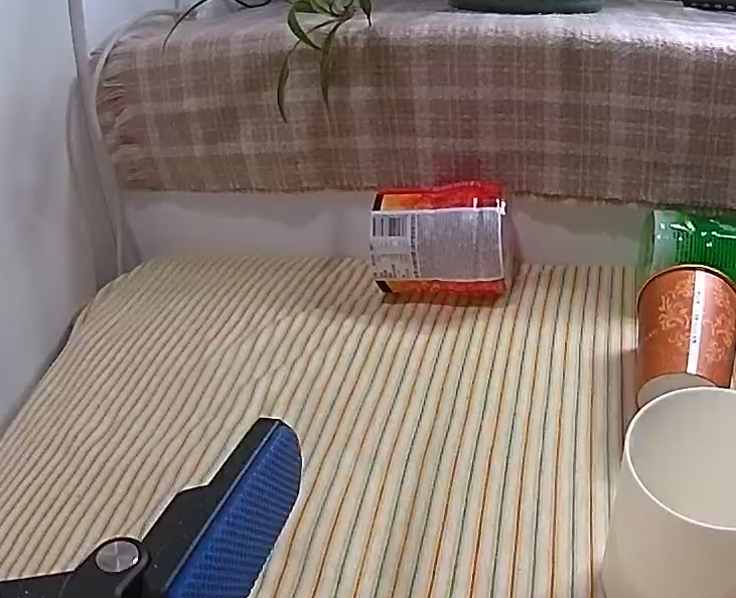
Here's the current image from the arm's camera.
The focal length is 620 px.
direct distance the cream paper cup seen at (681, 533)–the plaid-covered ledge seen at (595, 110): 326 millimeters
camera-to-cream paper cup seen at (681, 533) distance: 179 millimeters
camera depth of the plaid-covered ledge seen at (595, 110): 413 millimeters
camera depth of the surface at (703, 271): 335 millimeters
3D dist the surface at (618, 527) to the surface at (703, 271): 195 millimeters
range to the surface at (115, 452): 360 millimeters
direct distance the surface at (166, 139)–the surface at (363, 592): 410 millimeters
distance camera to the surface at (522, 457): 323 millimeters
